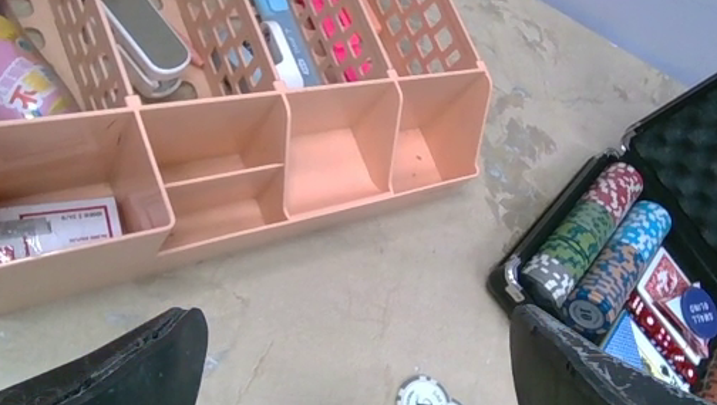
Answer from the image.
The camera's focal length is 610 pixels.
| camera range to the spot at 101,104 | 346 mm |
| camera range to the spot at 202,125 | 341 mm |
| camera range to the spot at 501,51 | 589 mm |
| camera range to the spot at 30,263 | 257 mm |
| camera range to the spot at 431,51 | 462 mm |
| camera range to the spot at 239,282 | 382 mm |
